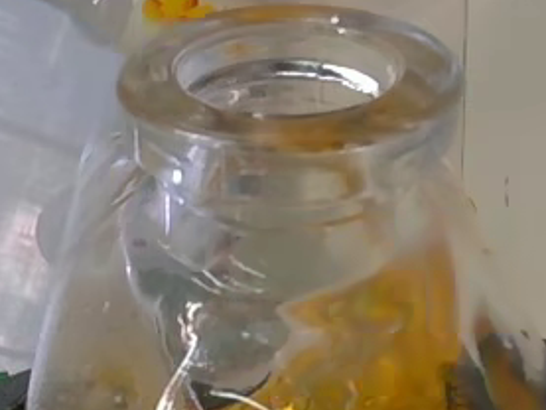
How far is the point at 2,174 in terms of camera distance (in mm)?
752

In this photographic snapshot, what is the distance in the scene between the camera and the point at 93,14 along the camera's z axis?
0.471 m

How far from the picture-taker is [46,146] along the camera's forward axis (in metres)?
0.783

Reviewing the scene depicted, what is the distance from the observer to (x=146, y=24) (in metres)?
0.466

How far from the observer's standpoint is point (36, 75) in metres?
0.804
